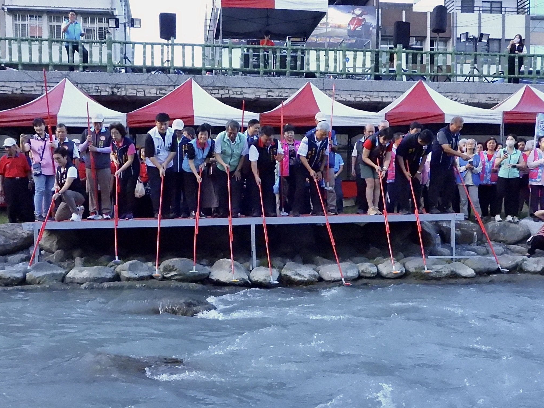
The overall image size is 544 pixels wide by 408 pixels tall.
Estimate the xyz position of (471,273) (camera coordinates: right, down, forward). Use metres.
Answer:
(3.10, 1.08, 10.26)

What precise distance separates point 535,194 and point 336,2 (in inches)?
615

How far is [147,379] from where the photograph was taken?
596 cm

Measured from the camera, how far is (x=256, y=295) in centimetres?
927

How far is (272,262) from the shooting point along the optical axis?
1063 cm

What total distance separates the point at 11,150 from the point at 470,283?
314 inches

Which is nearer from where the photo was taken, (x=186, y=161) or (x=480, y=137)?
(x=186, y=161)

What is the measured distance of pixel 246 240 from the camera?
448 inches

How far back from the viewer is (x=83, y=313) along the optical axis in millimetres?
8245

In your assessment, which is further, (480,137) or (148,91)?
(480,137)

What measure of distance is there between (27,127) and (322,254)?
7.39 m

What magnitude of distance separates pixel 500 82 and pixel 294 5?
5.94 m

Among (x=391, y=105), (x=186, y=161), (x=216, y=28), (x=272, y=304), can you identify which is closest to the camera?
(x=272, y=304)

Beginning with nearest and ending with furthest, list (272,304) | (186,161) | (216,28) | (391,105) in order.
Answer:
(272,304) → (186,161) → (391,105) → (216,28)

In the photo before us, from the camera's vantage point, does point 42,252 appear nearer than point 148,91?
Yes

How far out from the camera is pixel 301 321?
788 cm

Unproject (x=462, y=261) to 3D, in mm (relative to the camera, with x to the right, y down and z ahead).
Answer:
(3057, 930, 10631)

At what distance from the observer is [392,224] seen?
1154 cm

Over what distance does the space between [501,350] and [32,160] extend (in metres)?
7.92

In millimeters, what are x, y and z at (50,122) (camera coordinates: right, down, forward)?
(-4050, -1488, 12042)

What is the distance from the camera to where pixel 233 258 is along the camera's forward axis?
10585 mm

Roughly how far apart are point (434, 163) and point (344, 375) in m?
5.96

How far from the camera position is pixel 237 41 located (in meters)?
22.2
